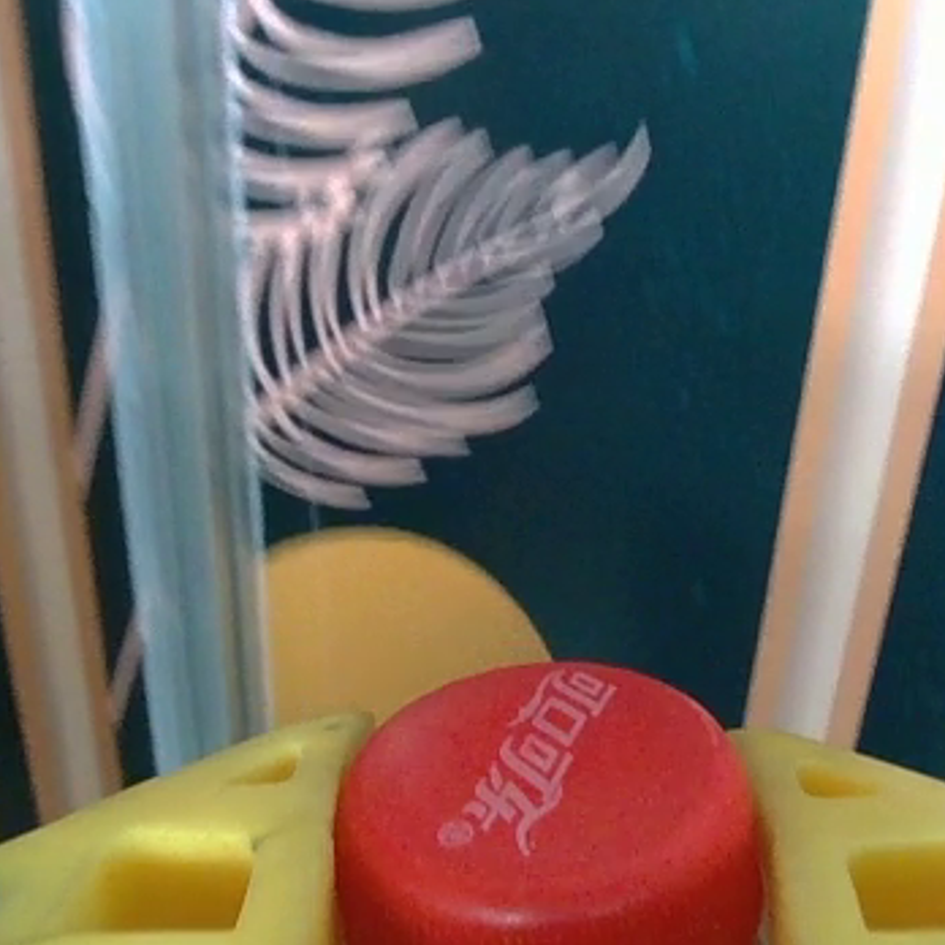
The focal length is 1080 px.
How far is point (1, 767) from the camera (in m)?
0.40
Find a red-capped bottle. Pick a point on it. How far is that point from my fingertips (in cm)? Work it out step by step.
Where the fingertips would meet: pixel (540, 782), depth ≈ 9.4 cm
Red-capped bottle: pixel (547, 824), depth ≈ 7.8 cm
Forward = object depth − fingertip depth = 7.8 − 9.4 = -1.6 cm
Right of the fingertips ≈ 0.0 cm
Down from the fingertips ≈ -0.3 cm
Straight-line distance = √(forward² + right² + down²) = √((-1.6)² + 0.0² + (-0.3)²) = 1.6 cm
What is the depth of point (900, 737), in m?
0.40
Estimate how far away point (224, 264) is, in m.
0.42
